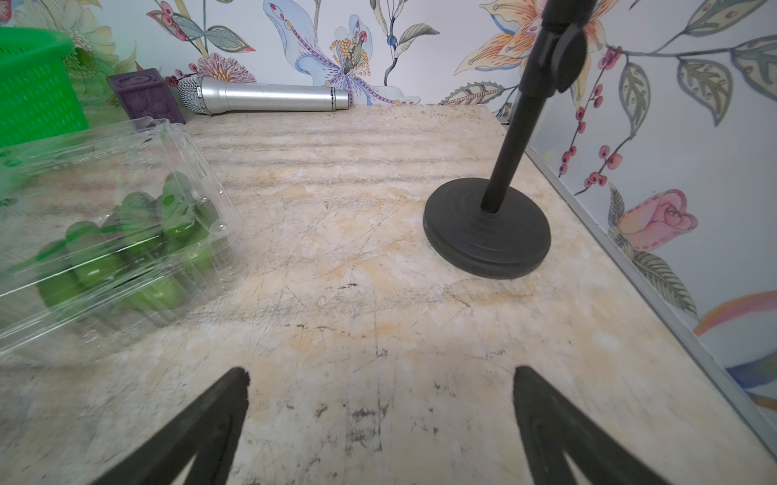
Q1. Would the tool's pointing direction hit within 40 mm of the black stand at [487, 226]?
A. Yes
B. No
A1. B

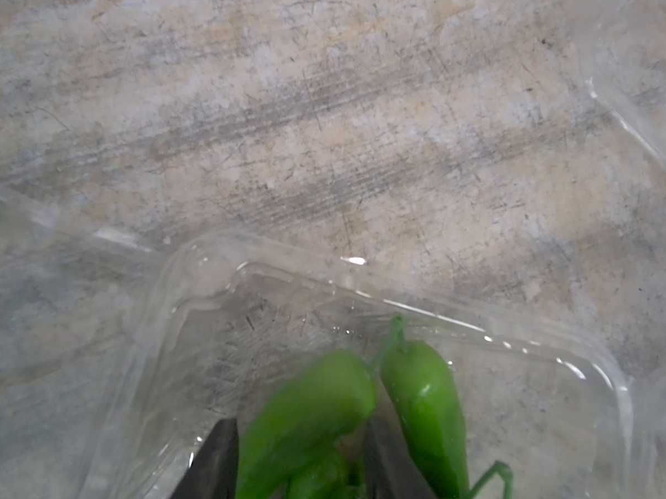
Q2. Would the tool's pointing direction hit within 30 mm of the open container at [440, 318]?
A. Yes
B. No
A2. B

